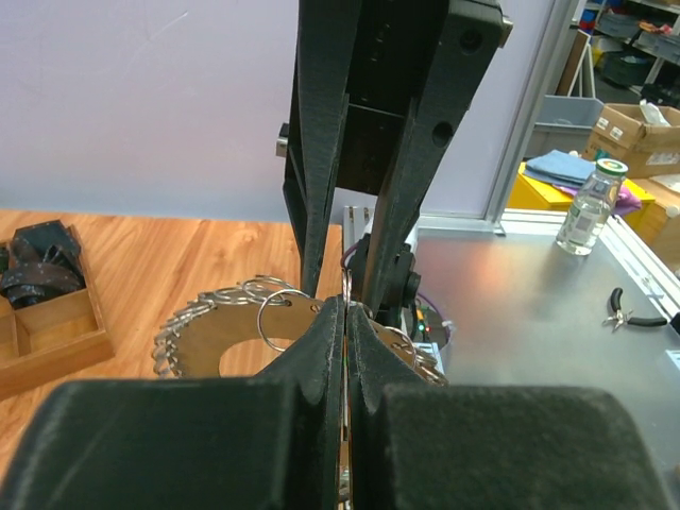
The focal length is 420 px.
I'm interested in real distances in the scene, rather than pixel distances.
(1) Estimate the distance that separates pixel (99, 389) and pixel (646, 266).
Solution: About 0.907 meters
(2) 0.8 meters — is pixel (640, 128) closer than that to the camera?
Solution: No
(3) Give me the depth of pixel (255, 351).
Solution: About 0.547 meters
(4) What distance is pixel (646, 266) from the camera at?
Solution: About 0.744 meters
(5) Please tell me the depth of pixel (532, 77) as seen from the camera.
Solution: About 0.658 meters
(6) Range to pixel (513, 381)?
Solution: About 0.537 meters
